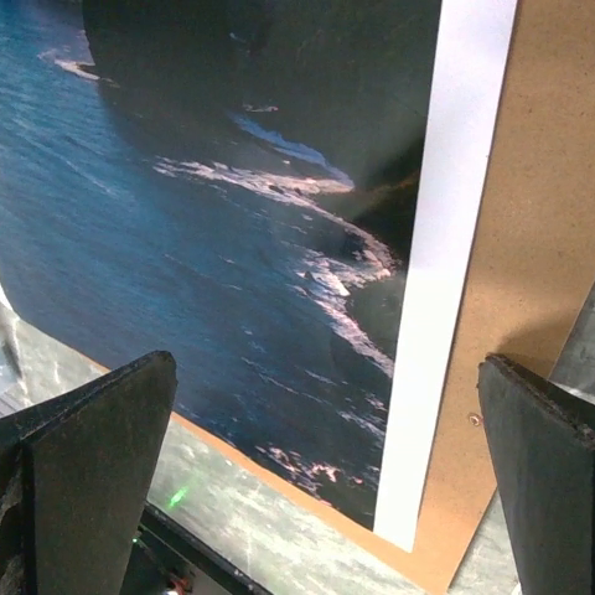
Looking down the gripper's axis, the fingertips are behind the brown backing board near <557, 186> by 0.013 metres.
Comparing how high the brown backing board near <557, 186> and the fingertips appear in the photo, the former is higher.
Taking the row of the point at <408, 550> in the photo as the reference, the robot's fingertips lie above it.
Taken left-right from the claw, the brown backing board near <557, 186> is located 0.052 metres right.
